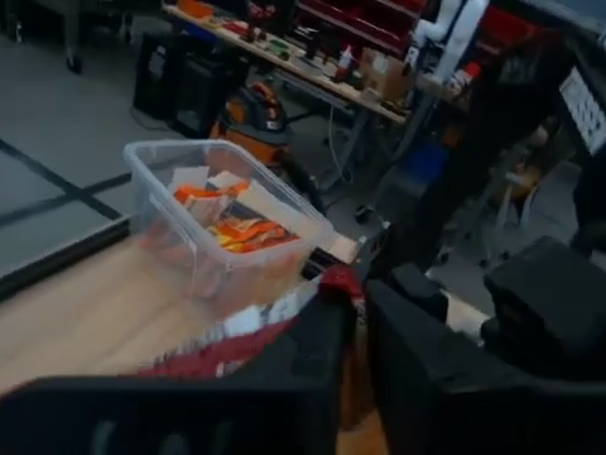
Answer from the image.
- what's the real distance the surface at [128, 138] to the surface at [95, 191]
Answer in a sentence.
- Measured point to point, the surface at [128, 138] and the surface at [95, 191] are 0.70 m apart.
- Estimate the distance between the camera and the surface at [195, 63]. Tell me briefly.
- The surface at [195, 63] is at a depth of 2.79 m.
- how far is the surface at [188, 96] from the surface at [195, 63] in real life
Answer in a sentence.
- The estimated distance from the surface at [188, 96] to the surface at [195, 63] is 0.23 m.
- is the surface at [18, 121] closer than 3 m to the camera
- yep
- How far is the surface at [95, 191] from where the picture was taken? Answer in a sentence.
- The distance from the camera to the surface at [95, 191] is 2.11 m.
- As seen in the photo, which lies farther from the camera: the surface at [116, 140] or the surface at [498, 245]? Answer in a sentence.
- Looking at the surface at [116, 140] and the surface at [498, 245], the one further back is the surface at [498, 245].
- Estimate how far from the lens the surface at [188, 96] is. Answer in a sentence.
- The surface at [188, 96] appears at a camera distance of 2.91 m.
- Tell me the distance between the camera and the surface at [128, 138]. Answer in a sentence.
- The estimated depth of the surface at [128, 138] from the camera is 2.68 m.
